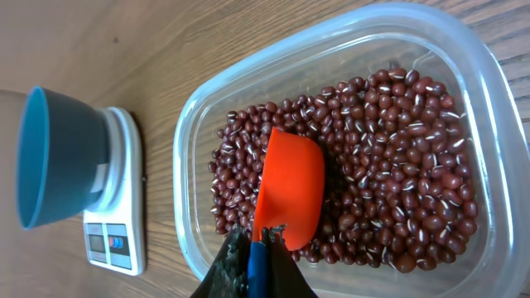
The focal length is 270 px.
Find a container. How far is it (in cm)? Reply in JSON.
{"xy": [383, 34], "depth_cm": 9.8}
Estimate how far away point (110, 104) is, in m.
0.437
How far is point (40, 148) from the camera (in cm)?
37.6
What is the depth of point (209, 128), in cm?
17.2
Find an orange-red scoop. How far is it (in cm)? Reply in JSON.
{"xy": [291, 189], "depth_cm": 12.1}
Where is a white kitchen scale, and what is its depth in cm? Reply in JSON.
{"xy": [113, 219], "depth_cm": 34.2}
